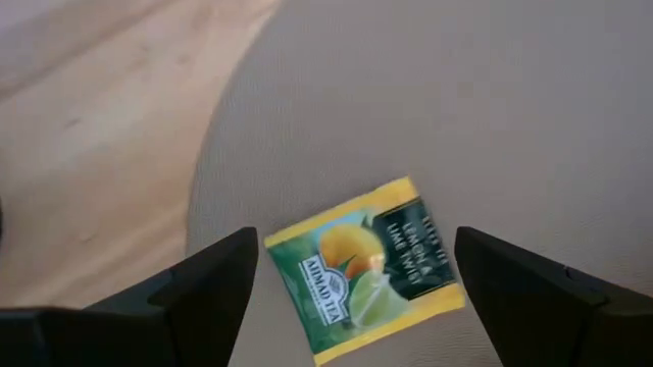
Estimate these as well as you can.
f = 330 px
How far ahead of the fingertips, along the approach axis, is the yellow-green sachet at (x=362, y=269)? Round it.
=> Looks like 4 centimetres.
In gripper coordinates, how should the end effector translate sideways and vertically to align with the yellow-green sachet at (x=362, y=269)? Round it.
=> The gripper should go 1 centimetre to the right and 3 centimetres down.
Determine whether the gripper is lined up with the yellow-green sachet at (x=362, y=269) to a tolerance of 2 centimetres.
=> Nope
